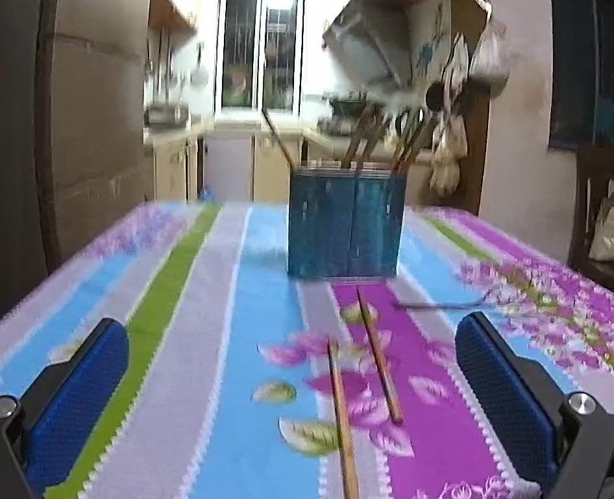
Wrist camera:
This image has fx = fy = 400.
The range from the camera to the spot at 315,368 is 0.32 m.
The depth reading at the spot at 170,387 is 0.29 m.
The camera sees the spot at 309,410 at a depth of 0.27 m.
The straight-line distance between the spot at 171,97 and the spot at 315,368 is 3.41 m.
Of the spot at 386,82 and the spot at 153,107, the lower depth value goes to the spot at 386,82.
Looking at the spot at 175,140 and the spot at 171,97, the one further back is the spot at 171,97.
